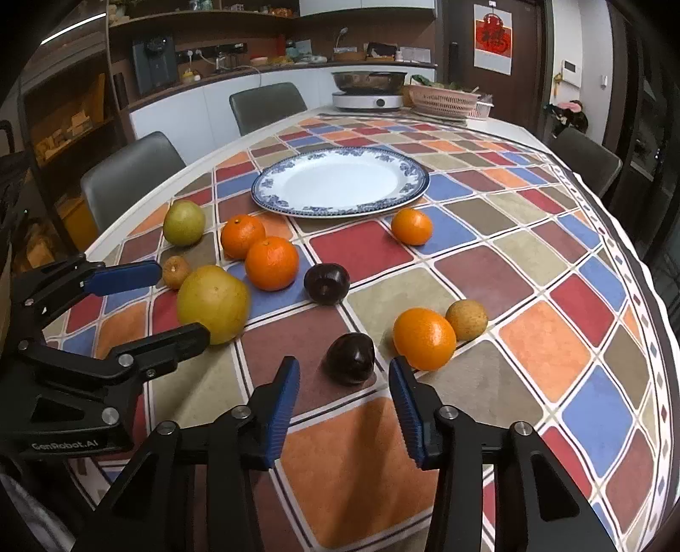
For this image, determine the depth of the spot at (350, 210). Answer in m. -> Roughly 0.234 m.
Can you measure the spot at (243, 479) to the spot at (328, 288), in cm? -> Roughly 12.4 cm.
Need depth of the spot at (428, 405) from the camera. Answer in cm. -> Roughly 8.3 cm.
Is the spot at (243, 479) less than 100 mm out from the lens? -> Yes.
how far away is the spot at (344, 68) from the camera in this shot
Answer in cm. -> Roughly 141.8 cm.
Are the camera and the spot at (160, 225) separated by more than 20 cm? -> Yes.
